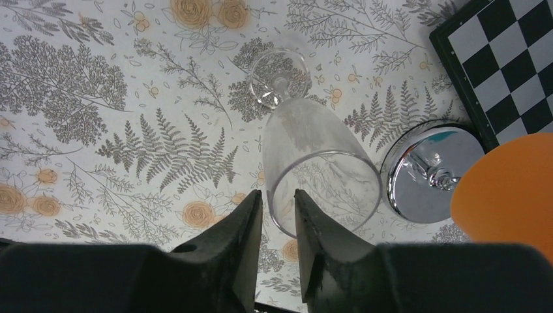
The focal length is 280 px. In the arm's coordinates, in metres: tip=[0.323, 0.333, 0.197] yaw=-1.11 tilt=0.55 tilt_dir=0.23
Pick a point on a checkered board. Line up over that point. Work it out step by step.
Checkered board: pixel (492, 42)
Where the gripper would land: (257, 120)
Error right in the picture ≈ 0.260 m
Error up in the picture ≈ 0.083 m
Picture right, in the arm's axes = (cos(yaw), sin(yaw)) = (cos(-1.11), sin(-1.11)) = (0.445, -0.896)
Picture up, in the arm's axes = (-sin(yaw), cos(yaw)) = (0.896, 0.445)
Move = error right × picture right + error up × picture up = 0.260 × (0.445, -0.896) + 0.083 × (0.896, 0.445) = (0.190, -0.196) m
Target = tip + move = (0.323, 0.333) + (0.190, -0.196) = (0.513, 0.137) m
Length of the move = √(0.190² + (-0.196)²) = 0.273 m
Lined up before the move (within 0.02 m)? 0.273 ≥ 0.02, so no
